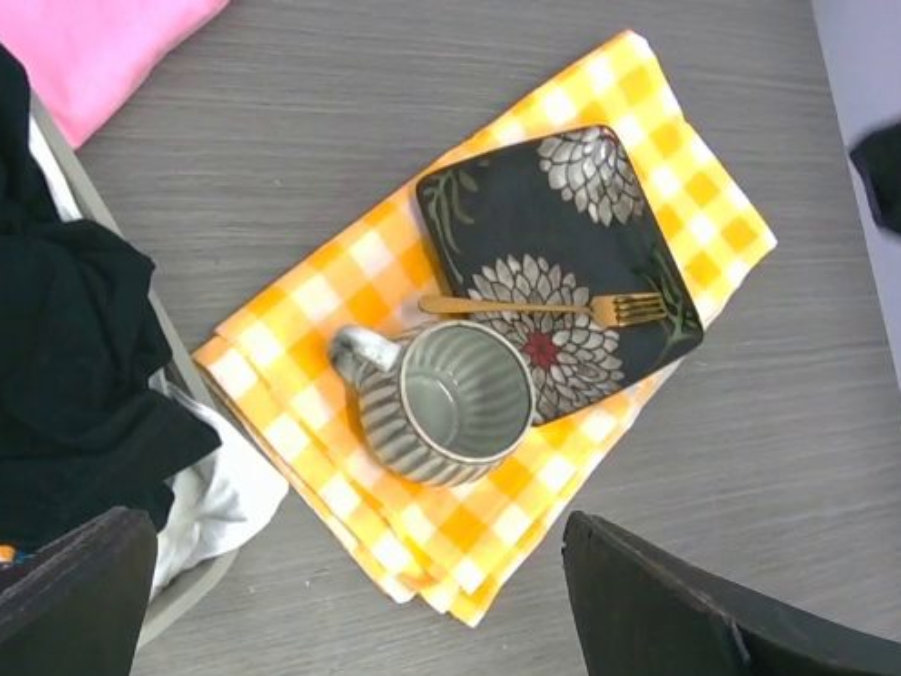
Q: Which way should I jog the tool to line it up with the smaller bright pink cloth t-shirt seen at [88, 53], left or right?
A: For alignment with the smaller bright pink cloth t-shirt seen at [88, 53], the direction of travel is left.
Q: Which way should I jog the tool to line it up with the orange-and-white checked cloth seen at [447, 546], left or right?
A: For alignment with the orange-and-white checked cloth seen at [447, 546], the direction of travel is right.
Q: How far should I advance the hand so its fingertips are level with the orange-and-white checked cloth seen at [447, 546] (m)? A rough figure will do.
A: Measured along the approach axis, the fingertips are short of the orange-and-white checked cloth seen at [447, 546] by 0.16 metres.
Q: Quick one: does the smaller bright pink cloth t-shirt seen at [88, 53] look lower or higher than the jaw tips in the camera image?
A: The smaller bright pink cloth t-shirt seen at [88, 53] is higher in the camera image.
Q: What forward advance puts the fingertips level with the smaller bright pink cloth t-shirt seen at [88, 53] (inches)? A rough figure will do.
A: The axial distance from the jaws to the smaller bright pink cloth t-shirt seen at [88, 53] is 14 inches.
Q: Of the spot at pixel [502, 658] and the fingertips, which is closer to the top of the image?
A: The fingertips are closer to the top edge than the spot at pixel [502, 658].
